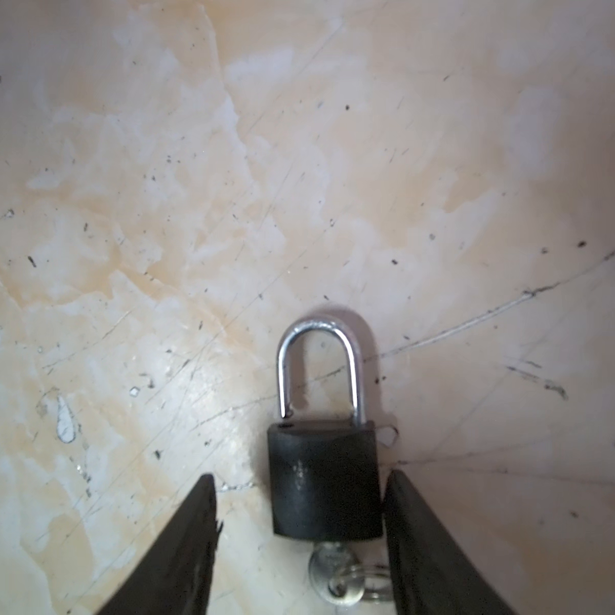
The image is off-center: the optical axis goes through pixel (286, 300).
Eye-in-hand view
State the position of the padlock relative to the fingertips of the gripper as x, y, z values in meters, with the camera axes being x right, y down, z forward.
(0.008, -0.011, 0.000)

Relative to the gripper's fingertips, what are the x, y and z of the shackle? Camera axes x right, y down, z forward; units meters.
(0.006, -0.044, 0.014)

